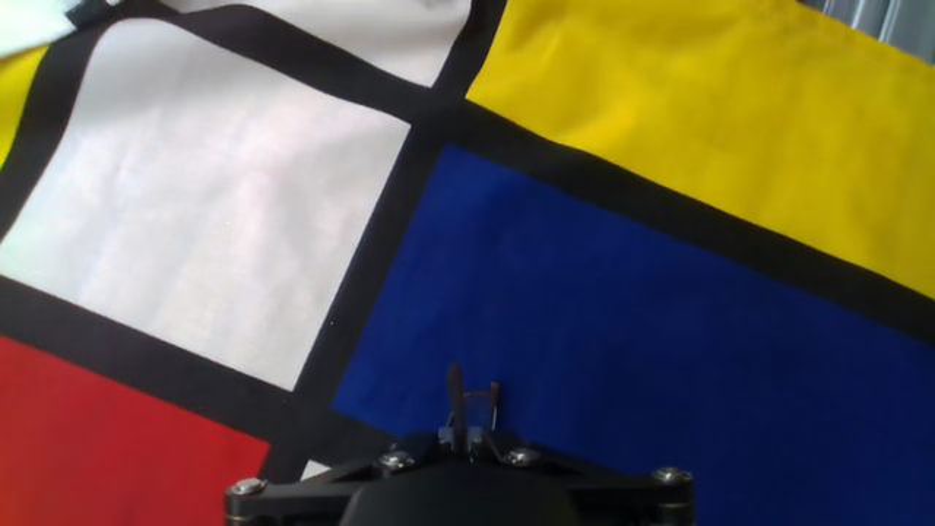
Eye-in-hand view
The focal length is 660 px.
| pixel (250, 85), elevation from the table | 0.0 inches |
